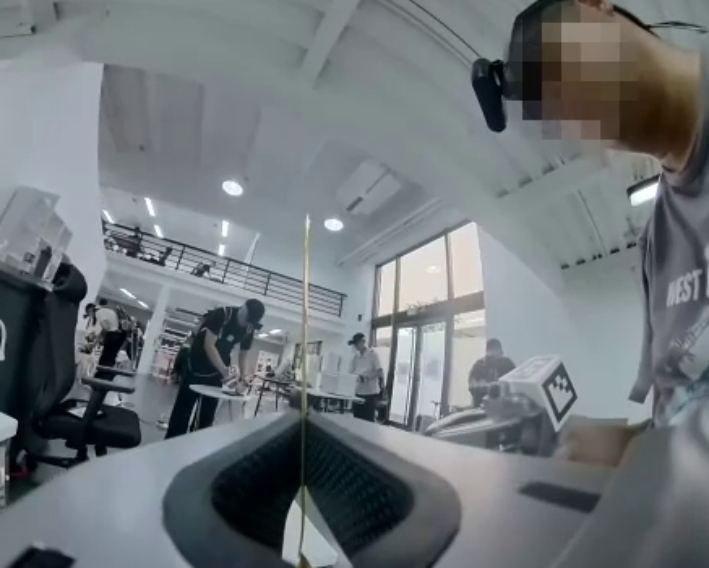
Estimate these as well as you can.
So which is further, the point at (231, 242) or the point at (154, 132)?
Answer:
point at (231, 242)
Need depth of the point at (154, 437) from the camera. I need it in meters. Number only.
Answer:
1.55
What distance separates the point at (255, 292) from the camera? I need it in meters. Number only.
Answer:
6.38
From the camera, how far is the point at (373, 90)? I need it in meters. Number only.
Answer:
1.30
